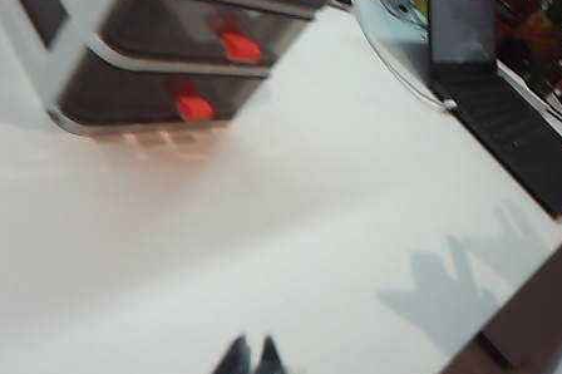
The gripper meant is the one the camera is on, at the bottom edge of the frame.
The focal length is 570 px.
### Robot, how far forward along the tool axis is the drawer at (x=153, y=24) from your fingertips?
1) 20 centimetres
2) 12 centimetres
1

